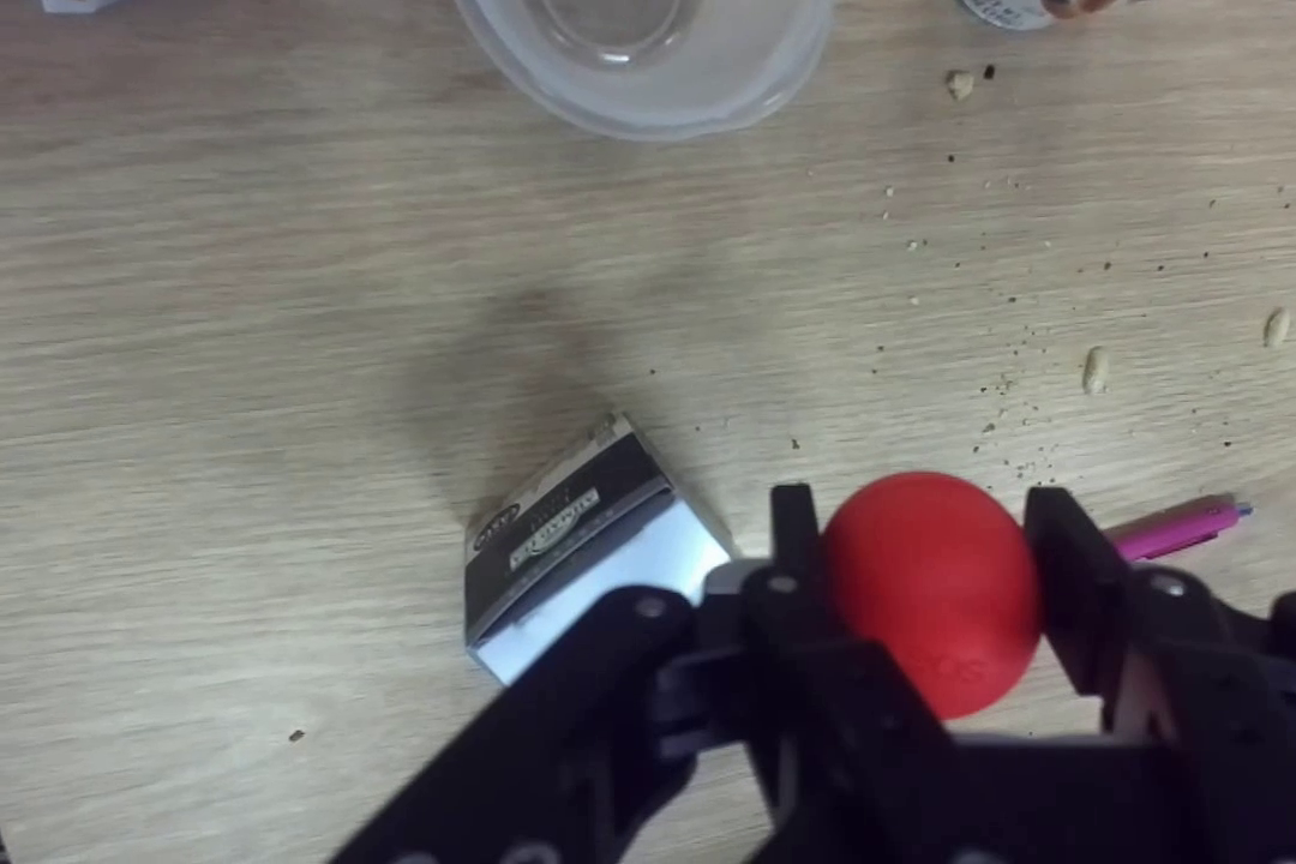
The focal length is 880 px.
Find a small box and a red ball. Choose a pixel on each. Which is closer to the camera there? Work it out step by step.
Small box: pixel (600, 529), depth ≈ 22.9 cm
Red ball: pixel (930, 562), depth ≈ 14.5 cm
Comparison: 14.5 < 22.9
Answer: red ball
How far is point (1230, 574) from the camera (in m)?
0.41
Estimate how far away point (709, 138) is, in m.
0.28
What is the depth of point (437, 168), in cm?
25.7
